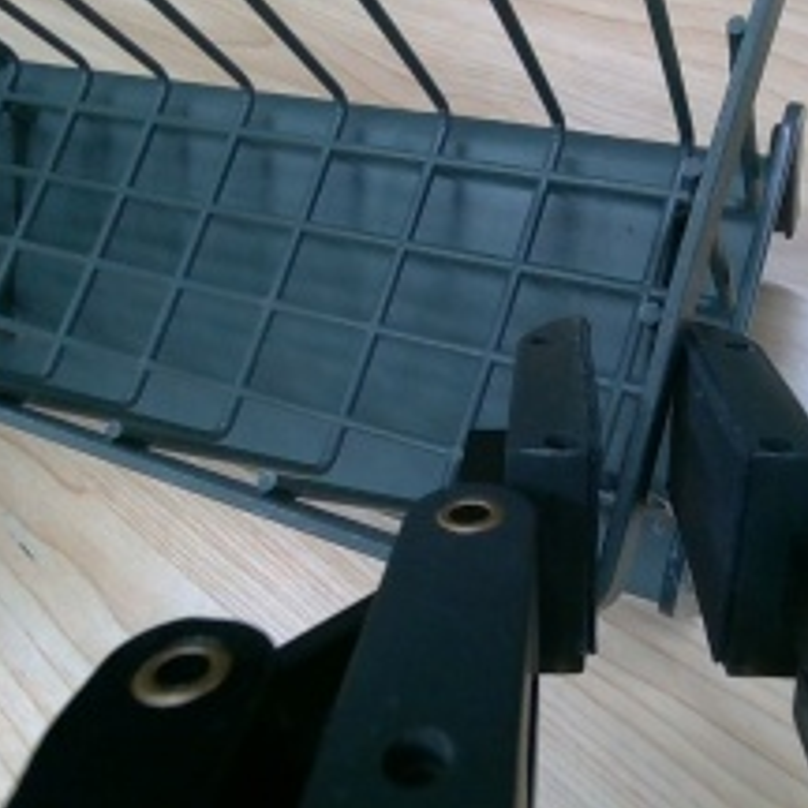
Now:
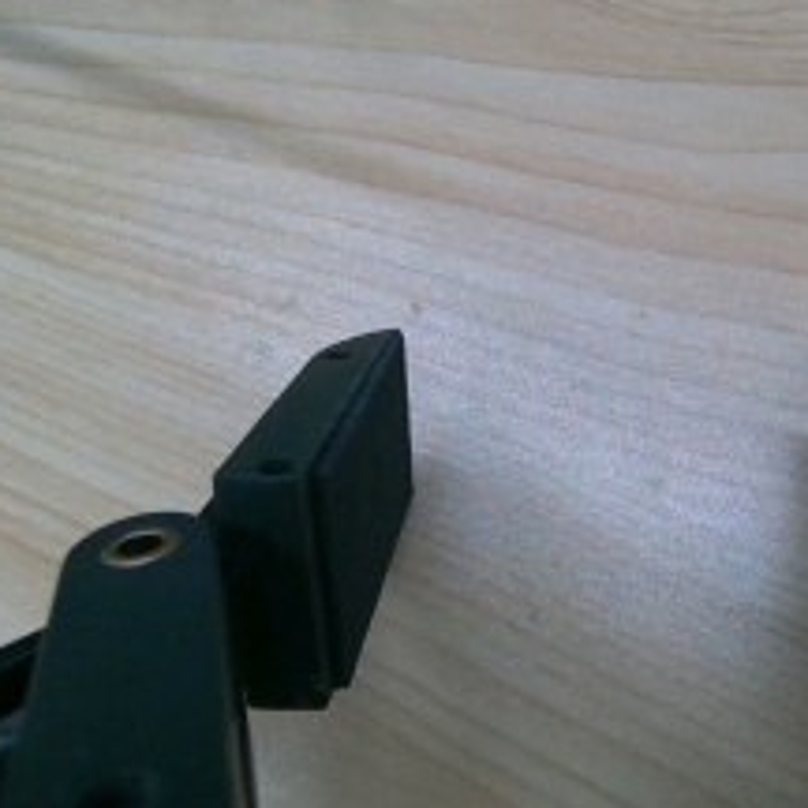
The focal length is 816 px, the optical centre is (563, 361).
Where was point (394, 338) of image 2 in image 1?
on the gripper
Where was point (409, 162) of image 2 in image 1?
out of view
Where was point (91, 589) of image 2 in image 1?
on the gripper
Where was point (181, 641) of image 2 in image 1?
on the gripper
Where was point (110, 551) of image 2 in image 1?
on the gripper
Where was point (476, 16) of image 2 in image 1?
out of view
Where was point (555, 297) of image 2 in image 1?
out of view
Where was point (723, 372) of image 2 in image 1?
out of view
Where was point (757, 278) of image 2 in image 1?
out of view
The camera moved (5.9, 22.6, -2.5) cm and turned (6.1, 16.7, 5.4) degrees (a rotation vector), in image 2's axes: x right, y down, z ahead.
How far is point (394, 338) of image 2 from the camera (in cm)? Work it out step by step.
In image 1: it moves with the camera, so can't triangulate
Depth by eye ≈ 8.7 cm
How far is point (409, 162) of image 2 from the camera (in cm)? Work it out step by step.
In image 1: out of view, so can't triangulate
Depth by eye ≈ 13.5 cm
